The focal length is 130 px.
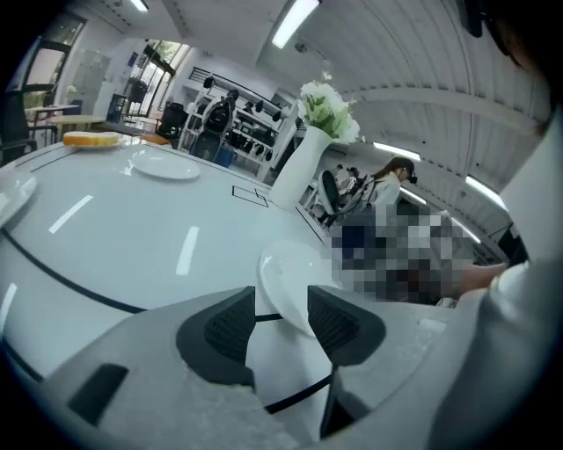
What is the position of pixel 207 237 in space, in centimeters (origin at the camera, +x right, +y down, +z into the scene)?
(-8.8, 2.1, 14.8)

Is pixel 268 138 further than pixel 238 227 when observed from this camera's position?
Yes

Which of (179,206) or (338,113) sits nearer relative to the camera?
(179,206)

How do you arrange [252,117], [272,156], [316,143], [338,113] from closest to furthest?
1. [338,113]
2. [316,143]
3. [252,117]
4. [272,156]

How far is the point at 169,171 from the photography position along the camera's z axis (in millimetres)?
212

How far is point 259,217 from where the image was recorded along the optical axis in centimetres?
26.2

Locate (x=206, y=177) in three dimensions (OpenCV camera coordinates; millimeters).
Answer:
(-181, -107, 293)

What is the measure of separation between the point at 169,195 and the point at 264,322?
0.701 ft

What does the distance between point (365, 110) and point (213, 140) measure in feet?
10.118

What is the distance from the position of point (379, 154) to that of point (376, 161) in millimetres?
656

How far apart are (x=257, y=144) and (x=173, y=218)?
10.105ft

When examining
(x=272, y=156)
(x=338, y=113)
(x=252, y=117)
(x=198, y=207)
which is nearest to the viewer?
(x=198, y=207)

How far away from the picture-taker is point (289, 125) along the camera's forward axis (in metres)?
2.941

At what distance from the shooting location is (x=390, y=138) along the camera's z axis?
2.370 metres

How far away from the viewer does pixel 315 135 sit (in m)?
0.296

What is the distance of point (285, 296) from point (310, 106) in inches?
14.68

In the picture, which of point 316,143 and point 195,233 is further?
point 316,143

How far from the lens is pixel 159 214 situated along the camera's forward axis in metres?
0.132

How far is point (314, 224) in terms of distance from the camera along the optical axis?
394 millimetres

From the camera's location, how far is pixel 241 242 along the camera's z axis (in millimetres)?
174

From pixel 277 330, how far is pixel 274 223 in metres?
0.198

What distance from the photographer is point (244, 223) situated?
21.3 cm

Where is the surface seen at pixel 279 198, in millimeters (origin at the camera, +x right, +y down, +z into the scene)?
(-2, -61, 360)

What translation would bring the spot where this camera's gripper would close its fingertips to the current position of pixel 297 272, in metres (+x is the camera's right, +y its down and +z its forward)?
(0.016, 0.016, 0.059)

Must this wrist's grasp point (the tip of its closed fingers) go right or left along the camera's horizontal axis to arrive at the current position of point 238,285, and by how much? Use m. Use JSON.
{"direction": "left", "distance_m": 0.048}

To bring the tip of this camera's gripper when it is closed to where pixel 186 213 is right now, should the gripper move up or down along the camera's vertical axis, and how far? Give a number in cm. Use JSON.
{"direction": "up", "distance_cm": 6.3}

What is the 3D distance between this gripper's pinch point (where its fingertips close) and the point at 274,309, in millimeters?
37
